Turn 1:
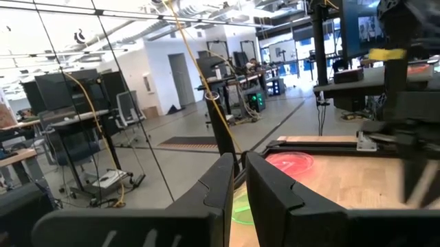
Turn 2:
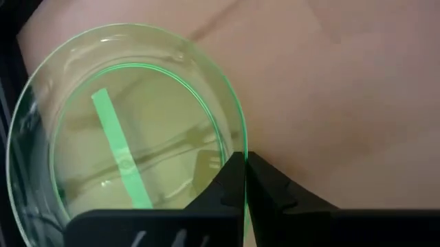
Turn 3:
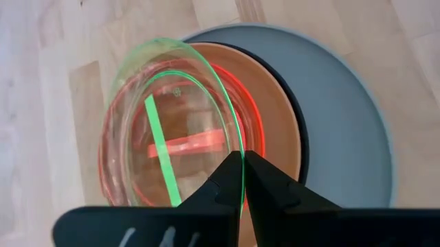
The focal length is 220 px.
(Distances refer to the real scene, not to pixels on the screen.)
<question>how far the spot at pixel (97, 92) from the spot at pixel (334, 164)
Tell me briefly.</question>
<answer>0.27 m</answer>
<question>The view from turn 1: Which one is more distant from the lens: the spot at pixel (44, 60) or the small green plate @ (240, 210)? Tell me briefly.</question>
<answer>The spot at pixel (44, 60) sits farther back.</answer>
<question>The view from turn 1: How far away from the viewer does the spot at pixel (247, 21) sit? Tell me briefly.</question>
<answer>The depth is 6.01 m.</answer>
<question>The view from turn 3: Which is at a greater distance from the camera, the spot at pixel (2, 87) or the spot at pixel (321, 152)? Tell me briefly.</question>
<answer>The spot at pixel (2, 87) is the more distant one.</answer>
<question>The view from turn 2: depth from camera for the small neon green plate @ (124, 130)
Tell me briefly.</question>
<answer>0.14 m from the camera.</answer>
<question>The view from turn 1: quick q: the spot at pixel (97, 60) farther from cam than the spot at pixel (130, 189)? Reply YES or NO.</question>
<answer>YES</answer>
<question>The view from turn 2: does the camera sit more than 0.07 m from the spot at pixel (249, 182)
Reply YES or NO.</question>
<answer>YES</answer>
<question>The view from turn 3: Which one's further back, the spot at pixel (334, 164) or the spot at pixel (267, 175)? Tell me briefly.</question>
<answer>The spot at pixel (334, 164), by depth.</answer>
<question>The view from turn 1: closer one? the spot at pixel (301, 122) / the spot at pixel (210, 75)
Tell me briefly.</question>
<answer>The spot at pixel (301, 122) is closer.</answer>
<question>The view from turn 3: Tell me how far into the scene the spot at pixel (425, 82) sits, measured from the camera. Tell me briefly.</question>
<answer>Looks like 0.19 m.</answer>
